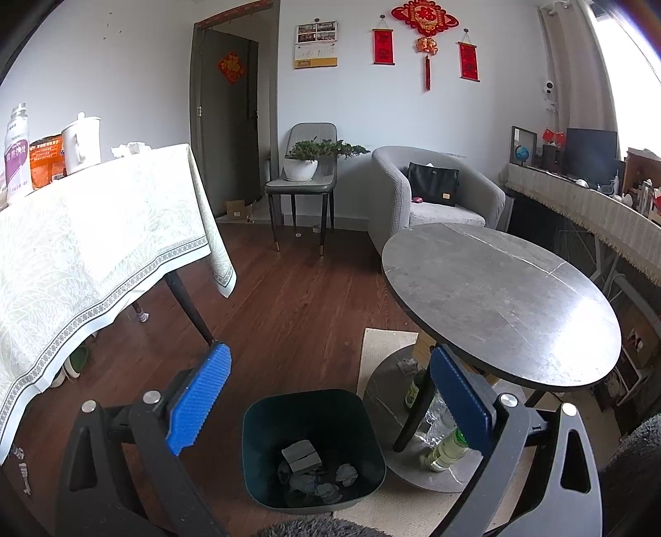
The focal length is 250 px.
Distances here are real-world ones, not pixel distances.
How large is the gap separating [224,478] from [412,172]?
5.438 ft

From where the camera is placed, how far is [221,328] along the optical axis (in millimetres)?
983

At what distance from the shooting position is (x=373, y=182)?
4.311ft

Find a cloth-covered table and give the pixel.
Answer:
[83, 248]

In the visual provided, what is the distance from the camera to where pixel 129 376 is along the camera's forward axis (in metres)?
0.69

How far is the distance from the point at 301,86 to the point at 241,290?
1.47m

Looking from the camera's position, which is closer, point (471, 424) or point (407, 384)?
point (471, 424)

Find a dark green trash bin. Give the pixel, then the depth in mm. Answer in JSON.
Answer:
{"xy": [314, 448], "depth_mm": 531}

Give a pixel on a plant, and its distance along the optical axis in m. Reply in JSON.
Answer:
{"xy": [306, 174], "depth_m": 1.485}

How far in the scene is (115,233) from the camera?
340mm

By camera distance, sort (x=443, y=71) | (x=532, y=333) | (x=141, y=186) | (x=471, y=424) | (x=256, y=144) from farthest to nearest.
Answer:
(x=256, y=144), (x=443, y=71), (x=141, y=186), (x=532, y=333), (x=471, y=424)

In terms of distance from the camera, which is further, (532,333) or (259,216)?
(259,216)

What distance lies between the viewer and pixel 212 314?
1055mm

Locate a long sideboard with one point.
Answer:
(587, 215)

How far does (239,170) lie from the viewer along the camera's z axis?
7.899 feet

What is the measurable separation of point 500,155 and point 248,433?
6.809 feet

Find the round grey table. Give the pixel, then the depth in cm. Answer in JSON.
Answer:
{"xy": [496, 298], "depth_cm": 29.2}

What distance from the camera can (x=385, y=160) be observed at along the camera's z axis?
1.21 m

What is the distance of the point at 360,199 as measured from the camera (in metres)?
1.80

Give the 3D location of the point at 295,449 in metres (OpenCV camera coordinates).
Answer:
(-0.079, 0.412, 0.490)

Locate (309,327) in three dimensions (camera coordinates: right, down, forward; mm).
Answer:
(-78, 217, 1002)

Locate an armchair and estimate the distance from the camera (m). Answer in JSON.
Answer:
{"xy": [448, 215], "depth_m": 1.156}

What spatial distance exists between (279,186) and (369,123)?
2.562 ft
